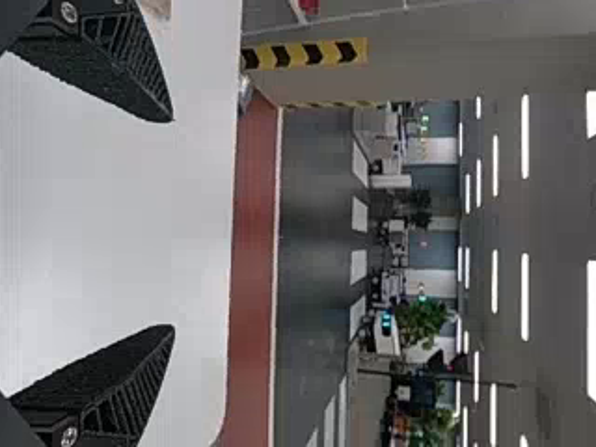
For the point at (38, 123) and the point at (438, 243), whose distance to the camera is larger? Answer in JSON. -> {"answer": "point at (438, 243)"}
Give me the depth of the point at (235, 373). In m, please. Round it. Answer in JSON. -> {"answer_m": 2.7}
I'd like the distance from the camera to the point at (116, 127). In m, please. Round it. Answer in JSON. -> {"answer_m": 0.4}
